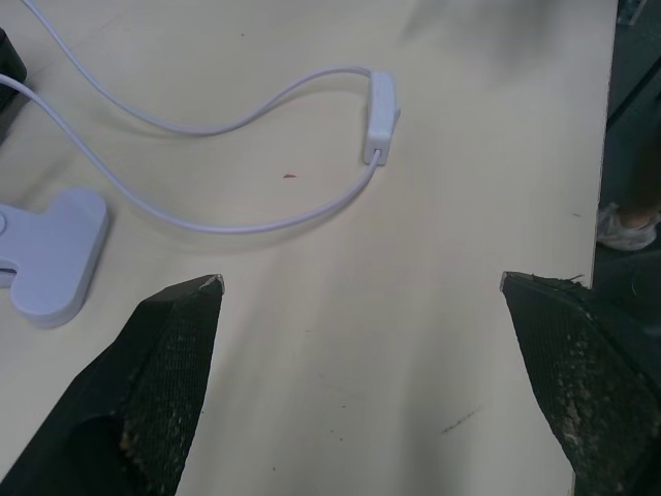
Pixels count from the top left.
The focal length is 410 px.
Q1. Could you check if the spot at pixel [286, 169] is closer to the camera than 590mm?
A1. Yes.

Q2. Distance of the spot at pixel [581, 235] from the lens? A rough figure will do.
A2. The z-distance from the camera to the spot at pixel [581, 235] is 209mm.

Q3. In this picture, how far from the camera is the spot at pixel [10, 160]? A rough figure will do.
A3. The distance between the lens and the spot at pixel [10, 160] is 247mm.

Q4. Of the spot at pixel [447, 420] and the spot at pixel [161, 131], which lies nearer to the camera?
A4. Depth-wise, of the spot at pixel [447, 420] and the spot at pixel [161, 131], the nearer is the spot at pixel [447, 420].

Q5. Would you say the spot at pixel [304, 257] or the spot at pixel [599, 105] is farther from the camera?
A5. Of the spot at pixel [304, 257] and the spot at pixel [599, 105], the camera is farther from the spot at pixel [599, 105].

